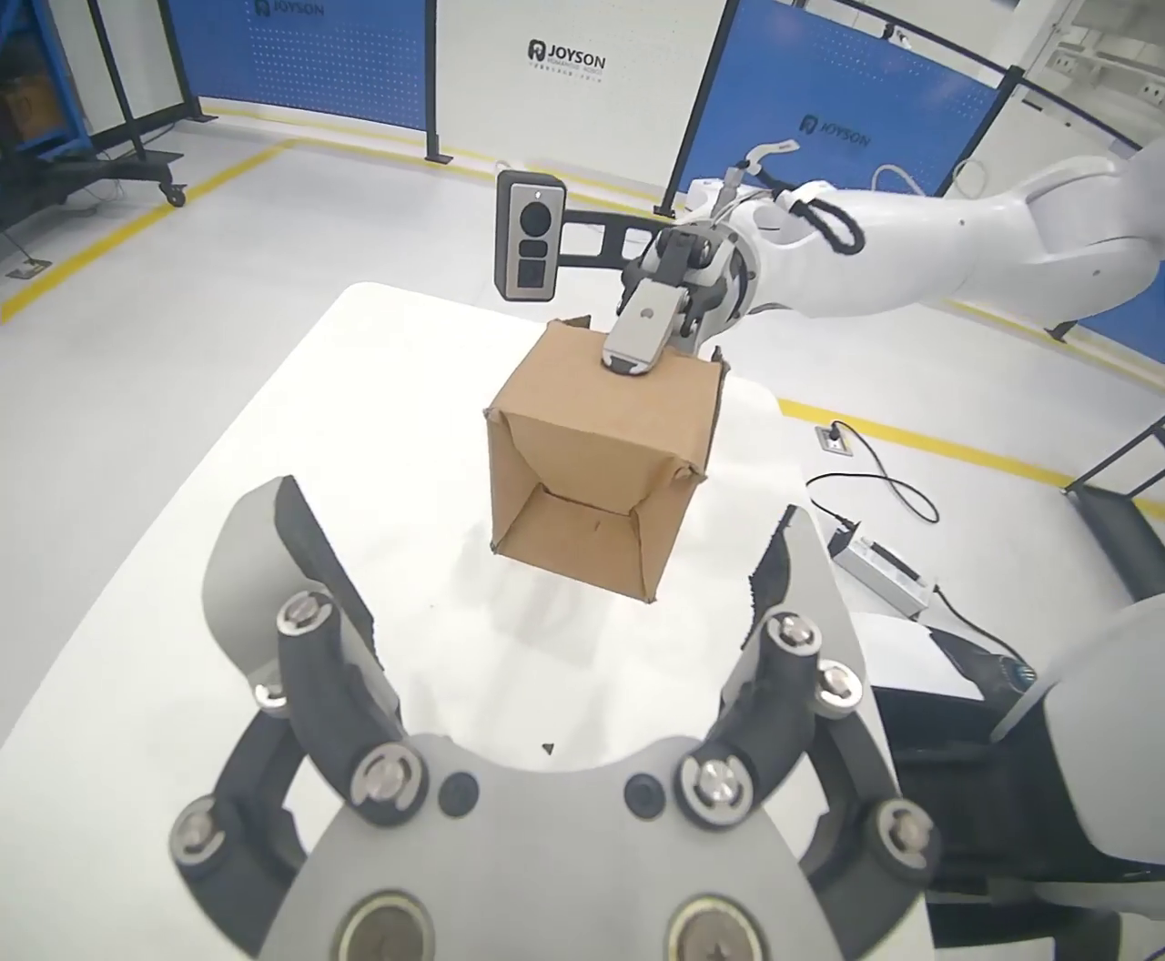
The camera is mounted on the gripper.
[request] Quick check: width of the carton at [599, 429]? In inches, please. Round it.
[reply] around 3 inches
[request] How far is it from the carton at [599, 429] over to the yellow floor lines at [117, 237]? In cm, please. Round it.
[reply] around 244 centimeters
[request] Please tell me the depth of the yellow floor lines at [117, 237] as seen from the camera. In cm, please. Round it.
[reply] around 156 centimeters
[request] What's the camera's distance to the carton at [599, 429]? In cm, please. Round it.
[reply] around 15 centimeters
